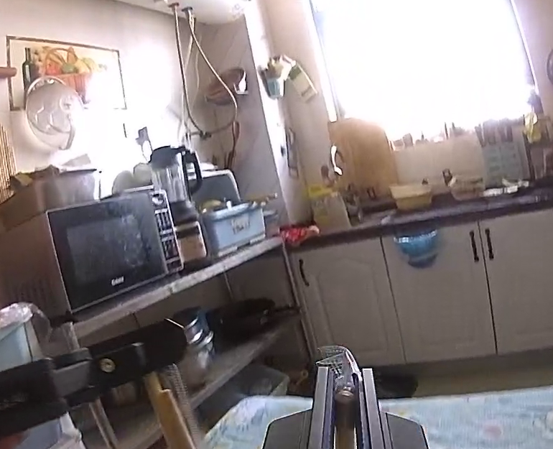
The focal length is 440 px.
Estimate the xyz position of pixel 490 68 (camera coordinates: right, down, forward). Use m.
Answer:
(1.096, -0.864, 2.051)

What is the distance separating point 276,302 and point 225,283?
11.50 inches

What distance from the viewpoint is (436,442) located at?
53.1 centimetres

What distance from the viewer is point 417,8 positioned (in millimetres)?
2196

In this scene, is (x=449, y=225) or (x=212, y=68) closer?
(x=449, y=225)

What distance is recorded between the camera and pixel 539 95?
1.863 metres

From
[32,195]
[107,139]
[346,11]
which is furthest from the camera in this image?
[346,11]

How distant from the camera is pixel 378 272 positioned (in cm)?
182.5

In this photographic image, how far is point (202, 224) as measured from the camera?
5.239ft

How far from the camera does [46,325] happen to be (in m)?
0.970

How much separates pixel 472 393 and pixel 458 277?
48.0cm

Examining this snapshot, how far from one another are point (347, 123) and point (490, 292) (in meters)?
1.207

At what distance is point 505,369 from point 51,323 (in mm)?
1701

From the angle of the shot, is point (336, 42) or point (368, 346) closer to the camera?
point (368, 346)

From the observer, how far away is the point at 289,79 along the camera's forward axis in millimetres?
2420

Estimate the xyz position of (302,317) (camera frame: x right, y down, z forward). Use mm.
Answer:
(116, 423, 1974)

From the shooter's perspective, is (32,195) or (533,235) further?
(533,235)

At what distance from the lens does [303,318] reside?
199.8 centimetres

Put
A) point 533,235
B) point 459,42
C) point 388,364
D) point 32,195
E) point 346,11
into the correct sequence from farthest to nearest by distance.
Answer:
point 346,11
point 459,42
point 388,364
point 533,235
point 32,195

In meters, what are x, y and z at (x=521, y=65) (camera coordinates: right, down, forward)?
(1.244, -0.885, 1.966)

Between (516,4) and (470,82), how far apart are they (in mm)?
525

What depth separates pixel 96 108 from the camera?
164.2 cm

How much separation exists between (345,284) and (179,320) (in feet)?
2.545
